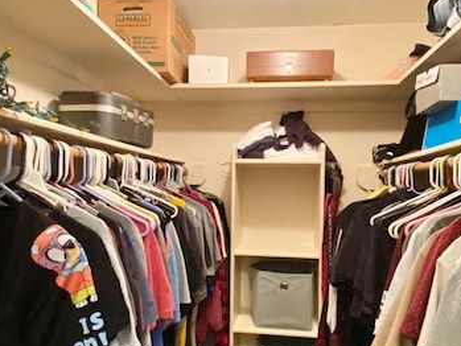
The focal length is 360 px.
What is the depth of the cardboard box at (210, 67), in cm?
164.6
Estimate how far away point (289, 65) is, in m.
1.582
